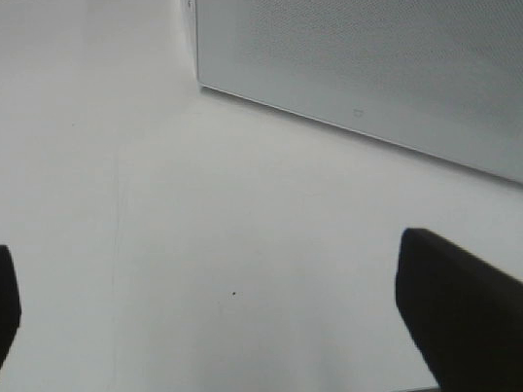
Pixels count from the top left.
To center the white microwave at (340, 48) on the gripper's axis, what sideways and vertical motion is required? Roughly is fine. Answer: 12 centimetres to the right, 1 centimetre up
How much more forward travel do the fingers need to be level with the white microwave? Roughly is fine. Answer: 31 centimetres
